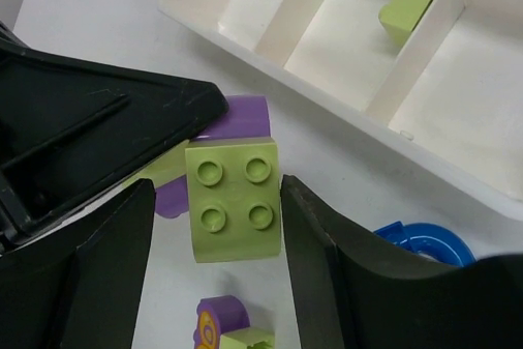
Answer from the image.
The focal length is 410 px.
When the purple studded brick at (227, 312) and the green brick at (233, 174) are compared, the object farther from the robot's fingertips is the purple studded brick.
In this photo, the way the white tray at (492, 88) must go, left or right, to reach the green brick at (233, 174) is left.
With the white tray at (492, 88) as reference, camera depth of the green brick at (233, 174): closer.
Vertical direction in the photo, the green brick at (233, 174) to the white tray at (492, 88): up.
